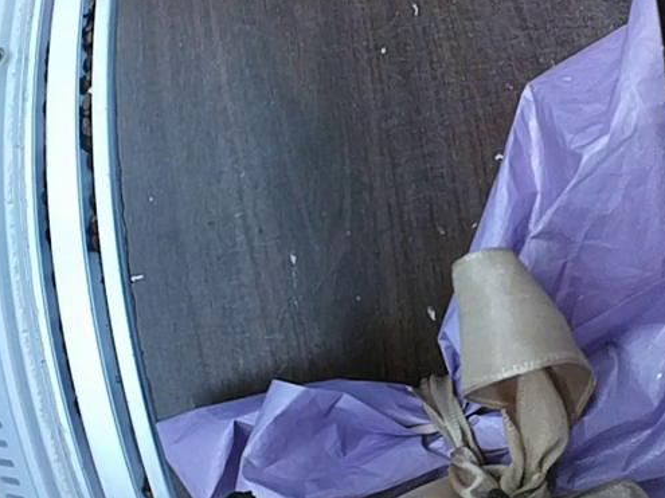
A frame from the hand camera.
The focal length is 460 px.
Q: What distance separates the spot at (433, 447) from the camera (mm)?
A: 123 mm
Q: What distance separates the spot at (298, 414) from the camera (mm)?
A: 119 mm
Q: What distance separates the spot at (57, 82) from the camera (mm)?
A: 189 mm
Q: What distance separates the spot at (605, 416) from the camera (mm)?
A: 104 mm
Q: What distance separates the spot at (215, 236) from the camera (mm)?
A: 175 mm
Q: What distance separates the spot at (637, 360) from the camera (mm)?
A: 103 mm
